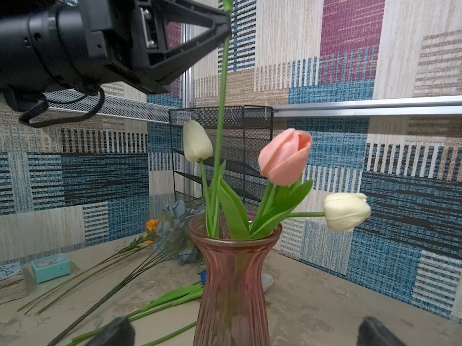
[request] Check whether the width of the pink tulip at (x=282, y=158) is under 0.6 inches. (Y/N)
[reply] N.
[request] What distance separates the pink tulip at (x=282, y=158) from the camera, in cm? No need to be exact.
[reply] 17 centimeters.
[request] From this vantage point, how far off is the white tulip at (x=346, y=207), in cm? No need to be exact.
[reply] 22 centimeters.
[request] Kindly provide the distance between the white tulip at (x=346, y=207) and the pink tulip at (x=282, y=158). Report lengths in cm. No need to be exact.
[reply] 9 centimeters.
